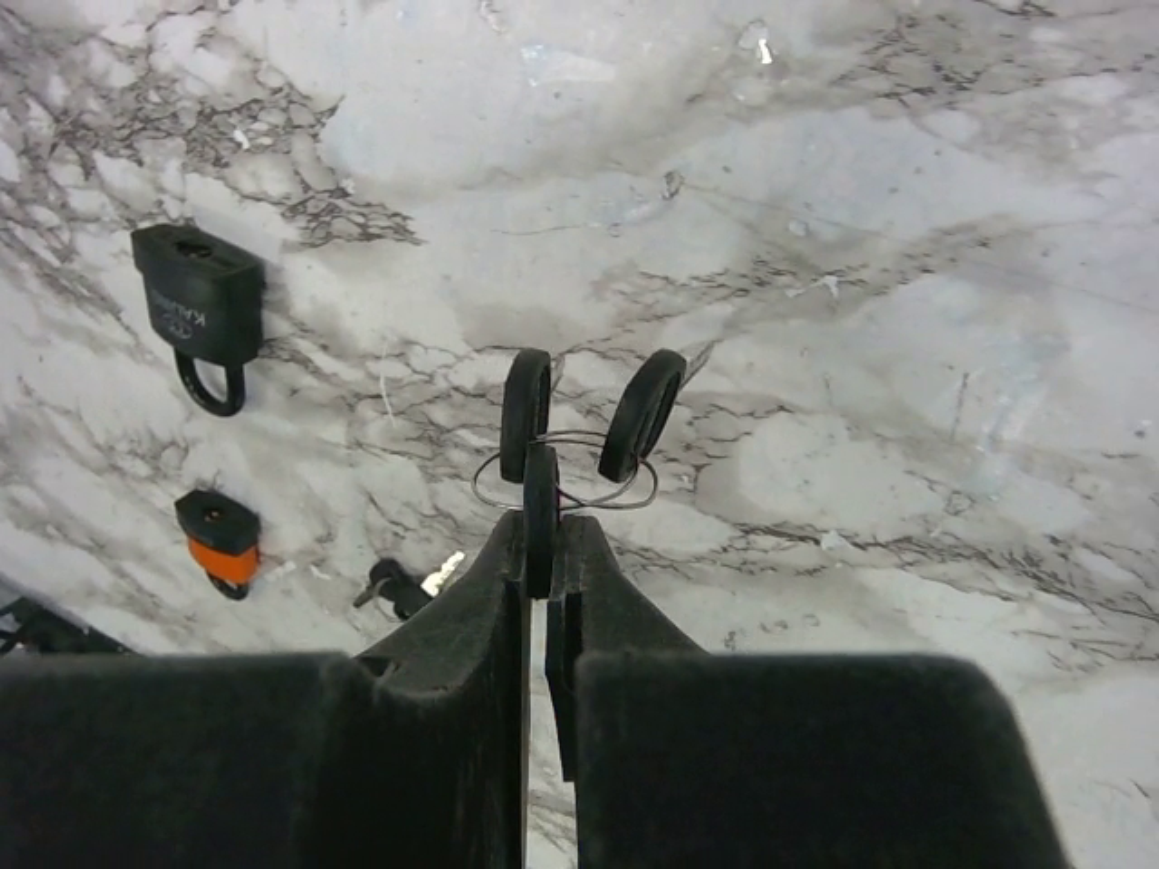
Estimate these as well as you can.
Give the pixel coordinates of the counter. If it isn't there, say null. Answer: (942, 272)
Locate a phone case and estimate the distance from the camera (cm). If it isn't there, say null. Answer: null
